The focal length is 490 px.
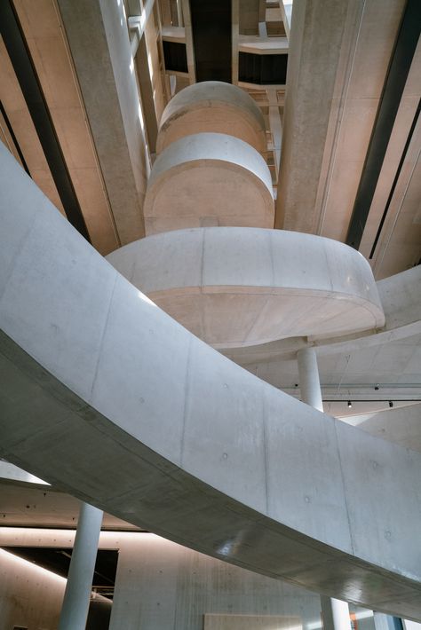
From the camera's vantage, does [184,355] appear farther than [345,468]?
No

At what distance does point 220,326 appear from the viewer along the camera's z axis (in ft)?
30.3

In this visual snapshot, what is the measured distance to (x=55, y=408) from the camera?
12.4 ft

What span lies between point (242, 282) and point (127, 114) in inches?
235

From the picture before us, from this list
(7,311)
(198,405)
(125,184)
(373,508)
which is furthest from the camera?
(125,184)

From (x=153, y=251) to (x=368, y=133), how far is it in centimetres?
643

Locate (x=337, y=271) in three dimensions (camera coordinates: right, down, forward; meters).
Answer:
(2.23, -0.75, 8.51)

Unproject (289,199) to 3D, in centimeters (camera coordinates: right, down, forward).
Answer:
(202, -295, 1235)

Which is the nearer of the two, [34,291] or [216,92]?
[34,291]

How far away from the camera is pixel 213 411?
200 inches

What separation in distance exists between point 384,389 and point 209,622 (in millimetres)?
9714

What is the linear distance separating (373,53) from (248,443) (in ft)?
29.7

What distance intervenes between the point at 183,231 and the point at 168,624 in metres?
14.2

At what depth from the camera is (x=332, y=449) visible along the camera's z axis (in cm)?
615

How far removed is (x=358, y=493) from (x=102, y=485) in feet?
10.5

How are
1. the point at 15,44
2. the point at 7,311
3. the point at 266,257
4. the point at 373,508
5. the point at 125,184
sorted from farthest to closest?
the point at 125,184 → the point at 15,44 → the point at 266,257 → the point at 373,508 → the point at 7,311

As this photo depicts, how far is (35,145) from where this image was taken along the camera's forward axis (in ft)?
40.0

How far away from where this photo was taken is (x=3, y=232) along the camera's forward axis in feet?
11.9

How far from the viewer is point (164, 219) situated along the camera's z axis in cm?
1248

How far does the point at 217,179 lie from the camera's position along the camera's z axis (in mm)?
11336

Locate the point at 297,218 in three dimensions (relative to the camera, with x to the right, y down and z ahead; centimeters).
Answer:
(231, -257, 1295)

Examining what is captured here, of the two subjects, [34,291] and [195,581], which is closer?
[34,291]

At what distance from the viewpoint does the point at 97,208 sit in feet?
44.1
